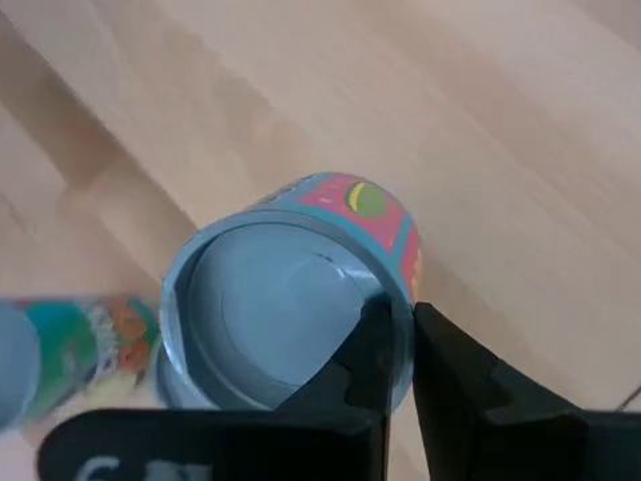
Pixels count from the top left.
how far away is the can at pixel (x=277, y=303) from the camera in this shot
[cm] 11.6 centimeters
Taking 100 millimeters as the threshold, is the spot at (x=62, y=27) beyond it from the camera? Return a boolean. true
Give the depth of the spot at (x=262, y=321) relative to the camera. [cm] 11.8 centimeters
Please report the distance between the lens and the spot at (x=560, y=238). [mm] 175 millimeters
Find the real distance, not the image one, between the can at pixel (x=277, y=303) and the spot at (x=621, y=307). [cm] 14.2 centimeters
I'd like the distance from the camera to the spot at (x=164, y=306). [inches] 4.4 inches
